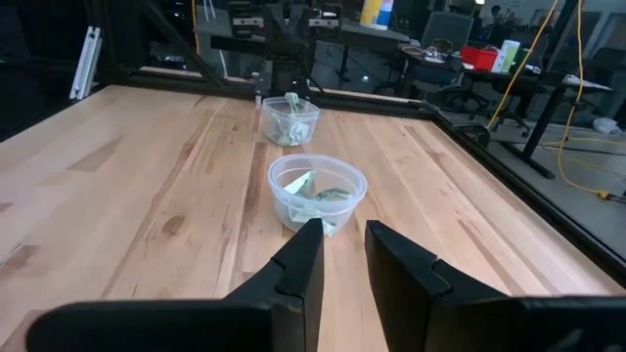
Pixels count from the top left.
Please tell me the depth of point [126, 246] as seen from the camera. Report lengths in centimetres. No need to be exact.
29
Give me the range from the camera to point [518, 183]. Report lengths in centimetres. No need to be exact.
51
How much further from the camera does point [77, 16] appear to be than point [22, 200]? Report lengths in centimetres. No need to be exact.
43
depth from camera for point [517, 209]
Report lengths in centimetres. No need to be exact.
46
